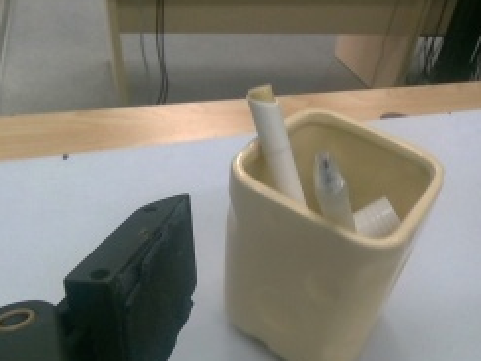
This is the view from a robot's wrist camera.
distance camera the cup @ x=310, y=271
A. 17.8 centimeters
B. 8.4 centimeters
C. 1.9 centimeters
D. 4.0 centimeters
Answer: A
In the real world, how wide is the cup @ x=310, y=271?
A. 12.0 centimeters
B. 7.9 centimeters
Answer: B
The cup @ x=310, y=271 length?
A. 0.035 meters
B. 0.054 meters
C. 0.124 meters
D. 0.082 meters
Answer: C
